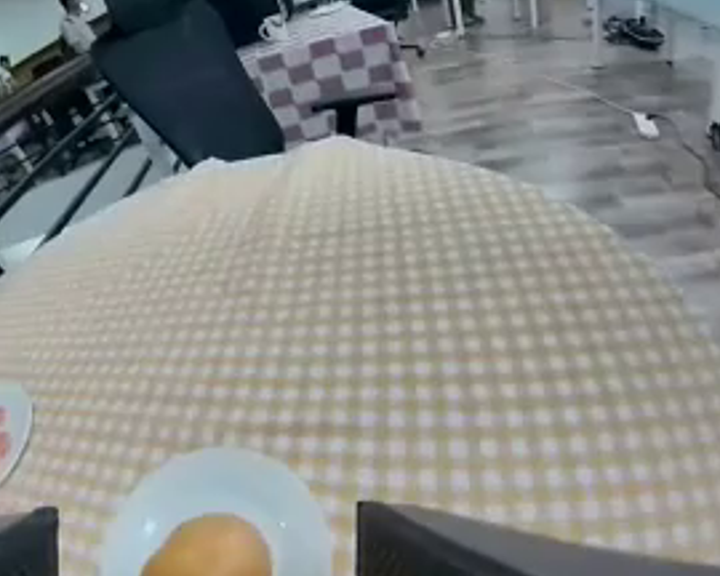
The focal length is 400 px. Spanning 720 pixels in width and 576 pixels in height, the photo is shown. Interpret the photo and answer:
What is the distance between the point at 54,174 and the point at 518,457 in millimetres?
4616

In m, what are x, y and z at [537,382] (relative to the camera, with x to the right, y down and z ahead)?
(0.129, 0.065, 0.297)

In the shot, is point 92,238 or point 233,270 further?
point 92,238

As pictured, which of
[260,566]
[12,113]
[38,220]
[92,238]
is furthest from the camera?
[38,220]

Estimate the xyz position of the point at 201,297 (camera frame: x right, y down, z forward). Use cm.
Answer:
(-16.3, 0.9, 39.7)

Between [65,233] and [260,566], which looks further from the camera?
[65,233]

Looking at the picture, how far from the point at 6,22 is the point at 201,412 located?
6707 millimetres

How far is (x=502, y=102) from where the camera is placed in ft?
8.32

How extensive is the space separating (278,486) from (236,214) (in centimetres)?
36.5

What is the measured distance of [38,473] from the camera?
0.25 metres

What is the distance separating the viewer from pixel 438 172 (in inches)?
20.24

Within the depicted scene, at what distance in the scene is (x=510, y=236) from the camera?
0.41 m

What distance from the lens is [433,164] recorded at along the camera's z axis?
1.740ft

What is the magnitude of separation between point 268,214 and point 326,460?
1.062 ft

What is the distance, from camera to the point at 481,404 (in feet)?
0.95

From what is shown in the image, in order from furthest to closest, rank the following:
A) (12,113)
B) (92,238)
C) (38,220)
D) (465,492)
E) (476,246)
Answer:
(38,220) > (12,113) > (92,238) > (476,246) > (465,492)

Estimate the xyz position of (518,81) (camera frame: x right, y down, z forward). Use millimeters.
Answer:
(1157, -1393, 2765)

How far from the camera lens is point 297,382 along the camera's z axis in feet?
1.02

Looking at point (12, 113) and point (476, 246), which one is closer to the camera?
point (476, 246)

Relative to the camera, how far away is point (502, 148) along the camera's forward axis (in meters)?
2.13

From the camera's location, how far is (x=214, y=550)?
170 mm

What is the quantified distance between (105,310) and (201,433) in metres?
0.23

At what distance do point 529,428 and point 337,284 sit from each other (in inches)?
7.96
